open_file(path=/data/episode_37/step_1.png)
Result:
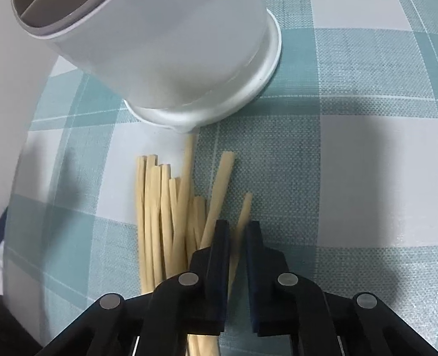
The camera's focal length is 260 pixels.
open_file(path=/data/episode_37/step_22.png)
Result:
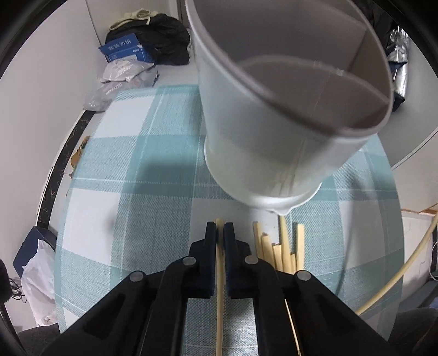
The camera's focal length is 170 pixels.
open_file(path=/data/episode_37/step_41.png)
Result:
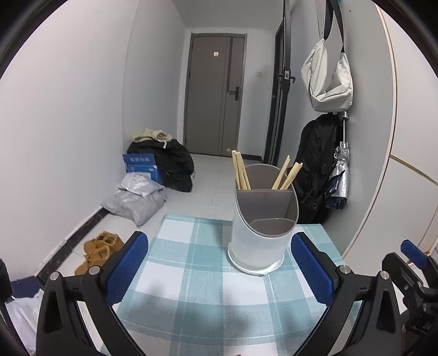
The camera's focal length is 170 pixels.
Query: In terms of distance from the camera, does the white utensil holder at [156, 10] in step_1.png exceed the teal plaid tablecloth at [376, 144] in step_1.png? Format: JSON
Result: {"estimate": false}
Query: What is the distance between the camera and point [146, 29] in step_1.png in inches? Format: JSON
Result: {"estimate_in": 3.1}
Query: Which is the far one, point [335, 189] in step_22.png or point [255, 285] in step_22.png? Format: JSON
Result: {"estimate": "point [335, 189] in step_22.png"}
